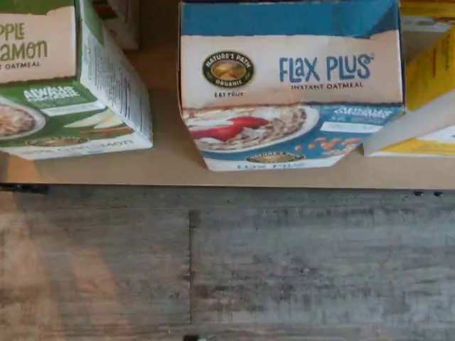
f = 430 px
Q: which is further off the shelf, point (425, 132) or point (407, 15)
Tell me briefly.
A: It's point (425, 132).
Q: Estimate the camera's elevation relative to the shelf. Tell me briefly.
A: The camera is at 17.1 inches.
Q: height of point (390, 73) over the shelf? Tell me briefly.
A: Its height is 7.9 inches.
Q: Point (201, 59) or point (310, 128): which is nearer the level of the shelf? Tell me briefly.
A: Point (310, 128) is lower.
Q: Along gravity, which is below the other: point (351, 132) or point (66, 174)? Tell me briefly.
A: It's point (66, 174).
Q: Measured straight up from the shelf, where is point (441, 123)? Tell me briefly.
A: Its height is 6.6 inches.
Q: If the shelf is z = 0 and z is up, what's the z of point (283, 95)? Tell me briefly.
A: Its height is 7.9 inches.
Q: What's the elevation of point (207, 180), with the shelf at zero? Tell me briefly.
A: Its height is 0.0 inches.
